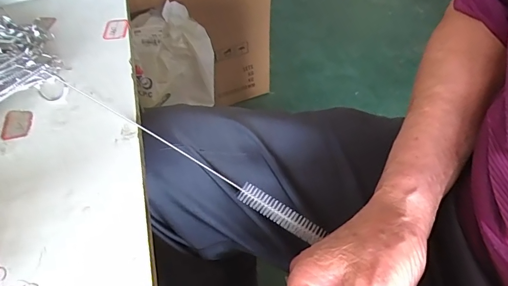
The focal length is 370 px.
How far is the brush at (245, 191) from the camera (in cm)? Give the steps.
Opposite edges: (57, 76), (321, 239)
True size across the line of sight ≈ 26.4 cm
Size in the image = √((321 - 57)² + (239 - 76)²) = 310 px
Depth = focal length × true size / size in the image = 370 × 26.4 / 310 = 31.5 cm
